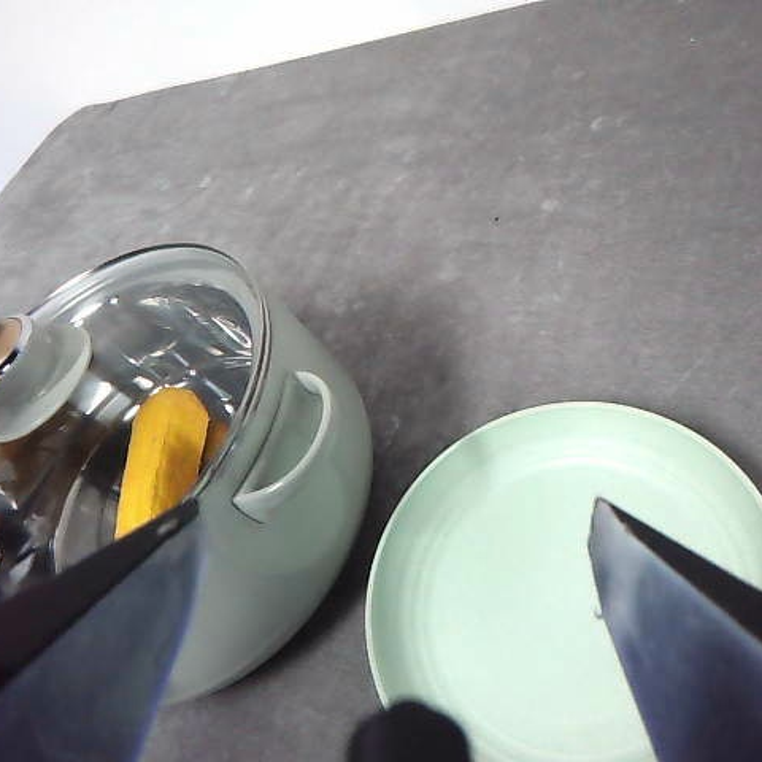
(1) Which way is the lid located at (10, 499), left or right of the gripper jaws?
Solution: I'm going with left.
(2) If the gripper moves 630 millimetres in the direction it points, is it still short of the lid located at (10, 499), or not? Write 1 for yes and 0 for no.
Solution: 0
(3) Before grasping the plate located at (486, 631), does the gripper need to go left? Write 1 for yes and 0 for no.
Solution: 0
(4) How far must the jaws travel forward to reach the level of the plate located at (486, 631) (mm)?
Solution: Estimated 175 millimetres.
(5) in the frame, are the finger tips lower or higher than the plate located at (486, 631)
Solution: The finger tips are higher in the frame.
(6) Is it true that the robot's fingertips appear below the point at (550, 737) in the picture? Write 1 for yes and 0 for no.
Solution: 0.
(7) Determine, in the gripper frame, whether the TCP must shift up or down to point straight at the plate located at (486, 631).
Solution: You'd move down.
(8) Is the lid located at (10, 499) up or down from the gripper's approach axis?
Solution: It's down.
